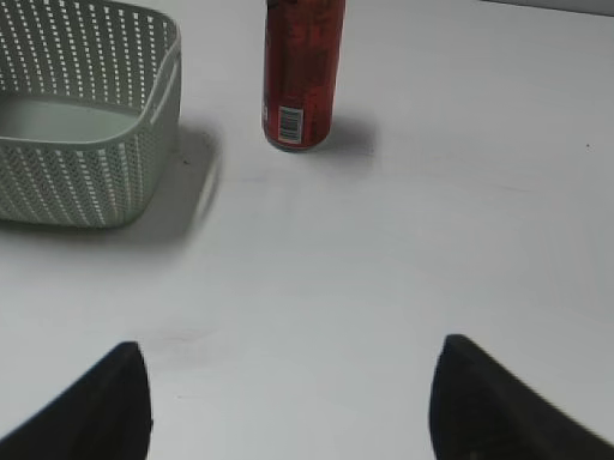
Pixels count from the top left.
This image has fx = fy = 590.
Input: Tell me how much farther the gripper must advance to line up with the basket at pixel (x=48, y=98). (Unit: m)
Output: 0.395m
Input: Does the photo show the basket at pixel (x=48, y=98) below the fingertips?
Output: no
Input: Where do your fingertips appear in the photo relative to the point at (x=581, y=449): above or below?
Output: above
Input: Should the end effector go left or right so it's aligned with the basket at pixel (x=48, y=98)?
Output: left
